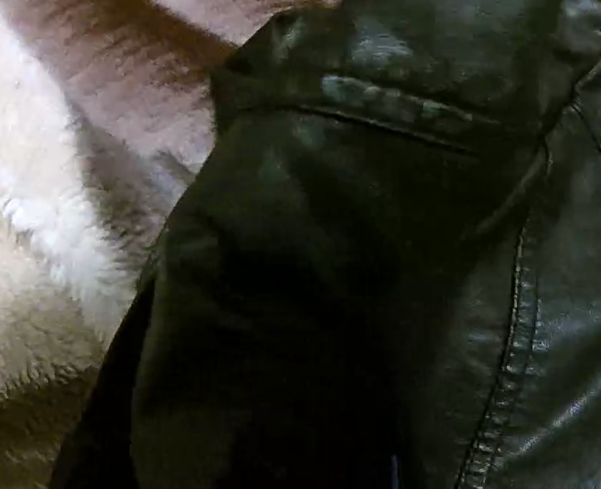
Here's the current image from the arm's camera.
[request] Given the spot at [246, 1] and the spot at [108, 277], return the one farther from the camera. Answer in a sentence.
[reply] Out of the spot at [246, 1] and the spot at [108, 277], the one further from the camera is the spot at [246, 1].
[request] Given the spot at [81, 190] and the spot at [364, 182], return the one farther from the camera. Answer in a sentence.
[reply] Out of the spot at [81, 190] and the spot at [364, 182], the one further from the camera is the spot at [364, 182].
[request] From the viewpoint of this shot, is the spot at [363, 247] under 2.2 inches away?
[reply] no
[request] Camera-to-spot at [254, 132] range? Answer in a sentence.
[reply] Along the camera's viewing axis, the spot at [254, 132] is 5.3 inches out.
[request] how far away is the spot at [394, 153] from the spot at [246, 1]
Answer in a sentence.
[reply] The segment joining the spot at [246, 1] and the spot at [394, 153] has a length of 3.3 inches.
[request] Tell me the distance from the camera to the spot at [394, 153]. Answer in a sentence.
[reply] The estimated depth of the spot at [394, 153] from the camera is 5.5 inches.
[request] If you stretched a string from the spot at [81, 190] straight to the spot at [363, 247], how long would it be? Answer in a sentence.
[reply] A string stretched from the spot at [81, 190] to the spot at [363, 247] would measure 3.3 inches.
